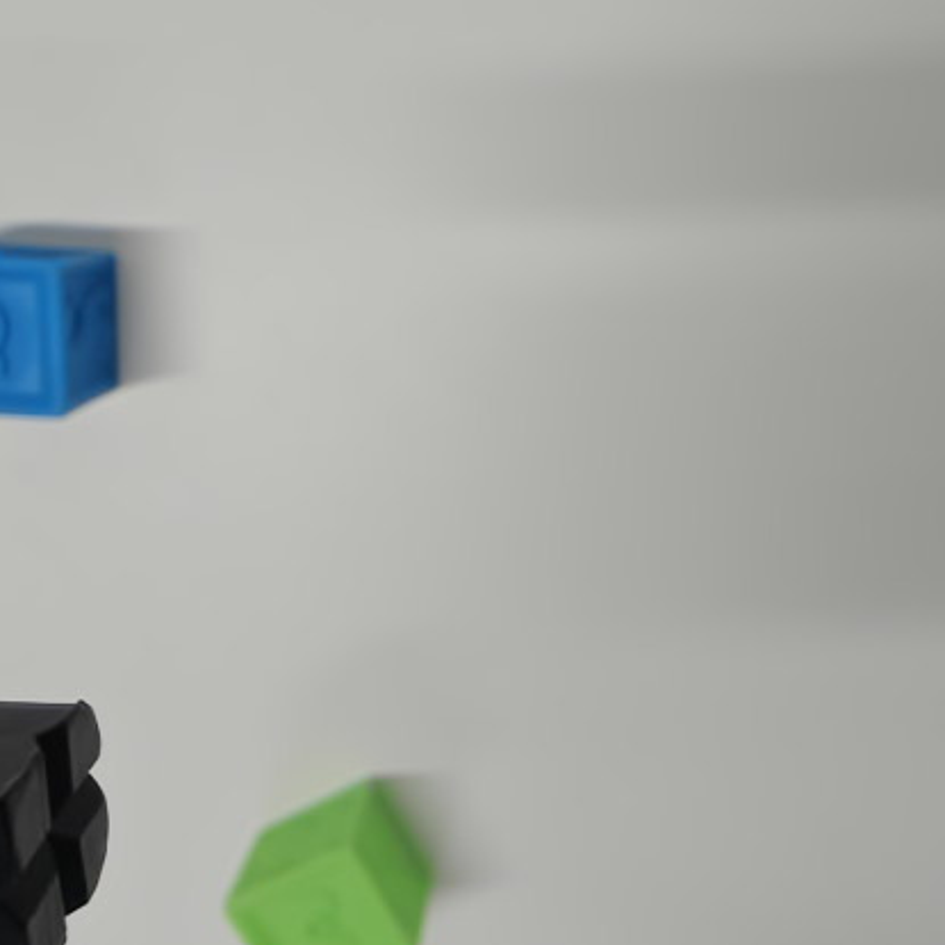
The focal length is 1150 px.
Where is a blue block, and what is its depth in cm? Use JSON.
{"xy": [7, 326], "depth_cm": 38.8}
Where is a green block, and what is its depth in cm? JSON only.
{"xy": [331, 889], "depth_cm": 43.1}
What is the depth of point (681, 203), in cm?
42.9
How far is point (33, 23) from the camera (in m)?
0.416
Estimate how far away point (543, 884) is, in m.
0.487
